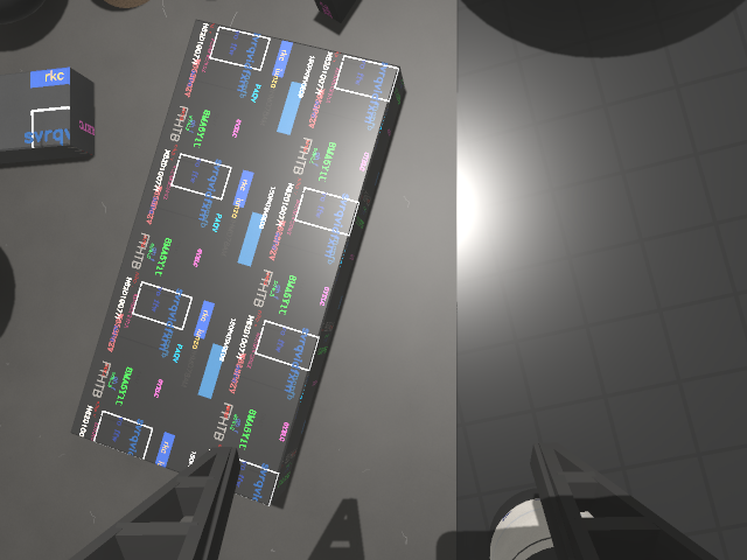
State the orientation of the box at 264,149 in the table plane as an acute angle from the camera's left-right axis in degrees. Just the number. 73
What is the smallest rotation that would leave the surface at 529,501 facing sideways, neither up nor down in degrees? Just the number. 0
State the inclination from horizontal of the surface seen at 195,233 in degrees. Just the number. 0
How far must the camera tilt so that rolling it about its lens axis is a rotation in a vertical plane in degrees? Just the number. 81
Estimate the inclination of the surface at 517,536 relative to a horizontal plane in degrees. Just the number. 90
